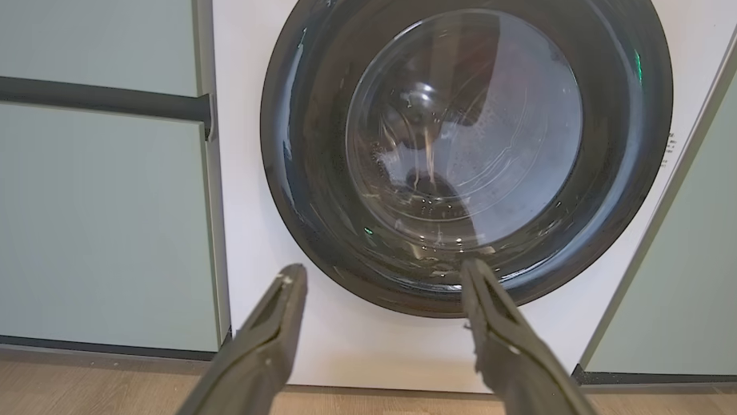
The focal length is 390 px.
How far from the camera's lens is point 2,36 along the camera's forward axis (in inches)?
17.40

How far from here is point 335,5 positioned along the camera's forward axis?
1.324 feet

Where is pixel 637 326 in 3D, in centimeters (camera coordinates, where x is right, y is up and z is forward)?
(47.9, -21.2, 65.3)

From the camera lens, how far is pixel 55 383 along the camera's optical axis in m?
0.676

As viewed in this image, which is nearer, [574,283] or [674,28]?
[674,28]

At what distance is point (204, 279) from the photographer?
59.0cm

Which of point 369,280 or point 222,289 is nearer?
point 369,280

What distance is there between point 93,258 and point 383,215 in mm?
418

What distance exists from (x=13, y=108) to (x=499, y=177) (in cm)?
60.7

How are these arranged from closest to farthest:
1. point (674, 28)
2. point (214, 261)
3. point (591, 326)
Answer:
point (674, 28) → point (214, 261) → point (591, 326)

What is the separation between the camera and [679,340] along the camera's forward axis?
2.212 feet

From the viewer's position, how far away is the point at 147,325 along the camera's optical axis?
0.632 meters

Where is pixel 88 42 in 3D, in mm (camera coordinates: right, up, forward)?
(-306, 180, 446)

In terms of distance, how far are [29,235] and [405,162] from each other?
52.9 centimetres

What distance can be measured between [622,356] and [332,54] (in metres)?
0.721

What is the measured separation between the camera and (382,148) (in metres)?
0.513

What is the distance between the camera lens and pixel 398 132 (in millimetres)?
506

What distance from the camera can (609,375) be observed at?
70.9 centimetres

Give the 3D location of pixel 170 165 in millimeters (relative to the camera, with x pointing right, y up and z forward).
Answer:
(-249, 52, 510)

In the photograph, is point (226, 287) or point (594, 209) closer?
point (594, 209)

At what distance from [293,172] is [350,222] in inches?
3.97

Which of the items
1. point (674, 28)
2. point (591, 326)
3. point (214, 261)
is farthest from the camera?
point (591, 326)

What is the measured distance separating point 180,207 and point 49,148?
0.166 m
